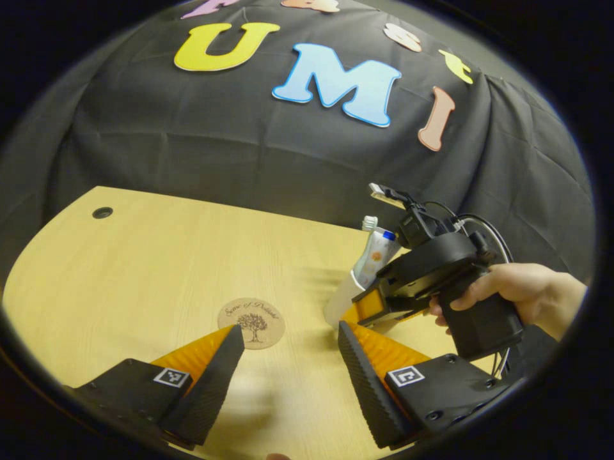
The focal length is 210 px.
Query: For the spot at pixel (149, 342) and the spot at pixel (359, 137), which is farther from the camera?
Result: The spot at pixel (359, 137).
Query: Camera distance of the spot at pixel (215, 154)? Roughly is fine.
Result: 593 mm.
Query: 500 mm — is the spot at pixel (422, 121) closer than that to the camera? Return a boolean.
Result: False
